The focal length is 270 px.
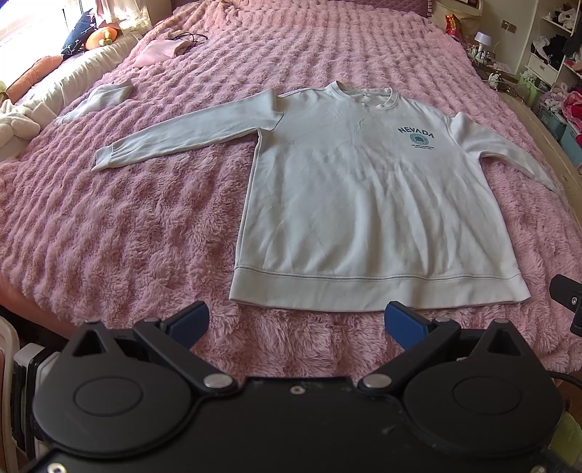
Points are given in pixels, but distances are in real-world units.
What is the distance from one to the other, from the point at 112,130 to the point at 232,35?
926 mm

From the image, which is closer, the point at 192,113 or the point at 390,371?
the point at 390,371

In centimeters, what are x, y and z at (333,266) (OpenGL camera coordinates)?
(4.9, -4.3, -36.6)

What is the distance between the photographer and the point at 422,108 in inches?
24.69

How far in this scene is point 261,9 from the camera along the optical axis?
1.270 meters

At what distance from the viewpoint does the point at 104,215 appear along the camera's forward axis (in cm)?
40.3

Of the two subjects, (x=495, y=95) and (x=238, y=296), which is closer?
(x=238, y=296)

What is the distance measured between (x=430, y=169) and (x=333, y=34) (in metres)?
1.119

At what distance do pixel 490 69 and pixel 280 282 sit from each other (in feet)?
5.553

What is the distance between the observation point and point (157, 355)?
7.1 centimetres

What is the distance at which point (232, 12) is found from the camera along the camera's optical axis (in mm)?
1235

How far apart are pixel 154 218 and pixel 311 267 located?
0.894ft

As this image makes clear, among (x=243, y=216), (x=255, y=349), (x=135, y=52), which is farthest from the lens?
(x=135, y=52)

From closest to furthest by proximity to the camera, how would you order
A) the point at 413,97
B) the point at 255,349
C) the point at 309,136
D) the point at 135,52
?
the point at 255,349
the point at 309,136
the point at 413,97
the point at 135,52

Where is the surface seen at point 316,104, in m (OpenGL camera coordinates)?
(0.045, 0.319, -0.607)

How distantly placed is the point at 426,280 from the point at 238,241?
0.278 metres

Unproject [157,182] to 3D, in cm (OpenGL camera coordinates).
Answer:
(-26.5, 9.9, -45.6)

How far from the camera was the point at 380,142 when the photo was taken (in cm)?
52.9

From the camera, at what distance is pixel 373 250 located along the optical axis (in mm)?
377

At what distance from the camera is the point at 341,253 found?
1.237ft

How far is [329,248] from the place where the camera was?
1.252ft

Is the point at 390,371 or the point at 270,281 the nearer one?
the point at 390,371

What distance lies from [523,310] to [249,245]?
440 millimetres
